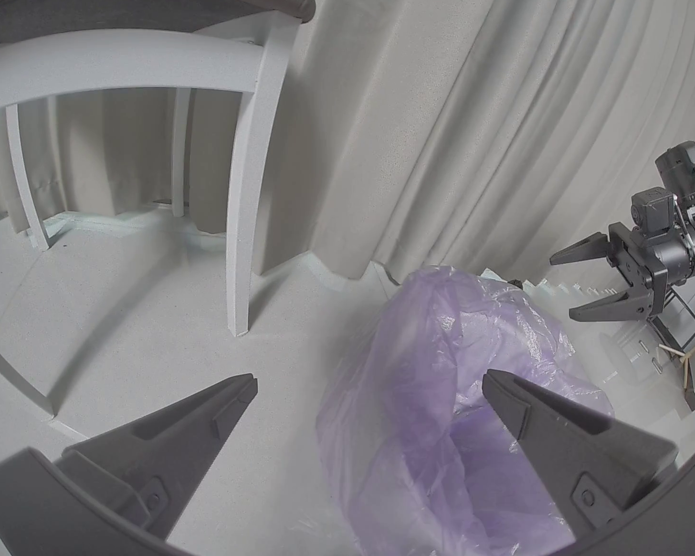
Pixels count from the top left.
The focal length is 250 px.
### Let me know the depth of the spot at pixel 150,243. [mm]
462 mm

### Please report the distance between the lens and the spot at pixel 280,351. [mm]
408 mm

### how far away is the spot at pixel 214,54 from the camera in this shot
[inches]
4.7 in

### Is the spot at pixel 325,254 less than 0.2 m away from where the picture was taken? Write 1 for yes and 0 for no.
0

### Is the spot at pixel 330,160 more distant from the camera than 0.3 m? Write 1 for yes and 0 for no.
1

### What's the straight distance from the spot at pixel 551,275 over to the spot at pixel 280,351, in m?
1.073 m

